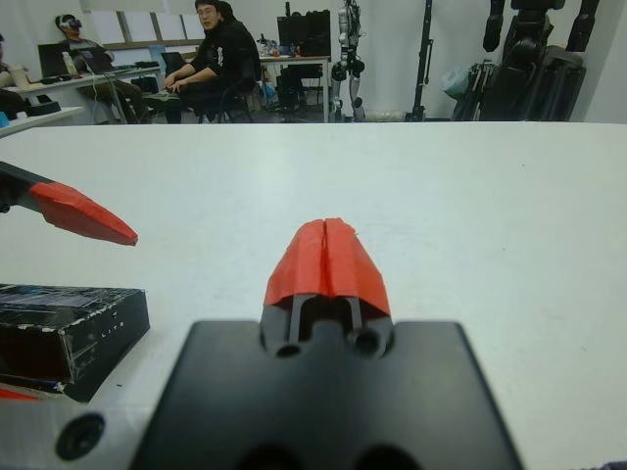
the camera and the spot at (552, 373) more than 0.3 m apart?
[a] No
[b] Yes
a
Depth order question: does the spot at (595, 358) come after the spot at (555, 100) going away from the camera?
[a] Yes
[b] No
b
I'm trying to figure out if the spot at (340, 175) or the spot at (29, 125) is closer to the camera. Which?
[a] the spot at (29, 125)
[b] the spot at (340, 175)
b
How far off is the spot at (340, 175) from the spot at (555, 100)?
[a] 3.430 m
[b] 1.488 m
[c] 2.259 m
c
